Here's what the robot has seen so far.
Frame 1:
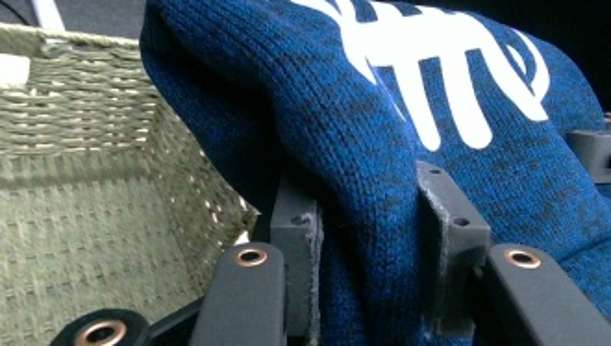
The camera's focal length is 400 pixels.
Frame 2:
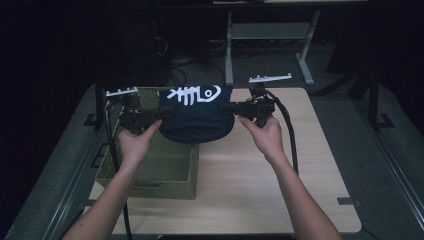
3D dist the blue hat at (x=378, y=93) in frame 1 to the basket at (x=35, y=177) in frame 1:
31.4 cm
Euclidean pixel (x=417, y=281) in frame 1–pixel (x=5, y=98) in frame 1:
30.6 cm
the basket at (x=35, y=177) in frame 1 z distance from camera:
31.3 cm
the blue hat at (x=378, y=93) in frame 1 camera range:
8.9 cm
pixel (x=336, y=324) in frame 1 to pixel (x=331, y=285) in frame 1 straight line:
0.8 cm
